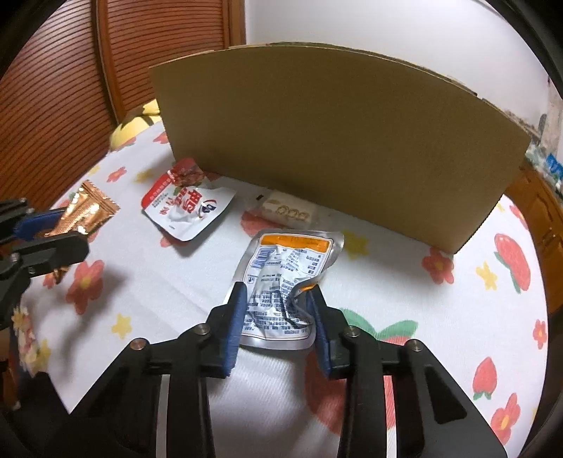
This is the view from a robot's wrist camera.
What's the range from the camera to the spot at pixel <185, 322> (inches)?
4.6 inches

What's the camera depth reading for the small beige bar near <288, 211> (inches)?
6.1 inches

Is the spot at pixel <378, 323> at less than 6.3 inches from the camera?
yes

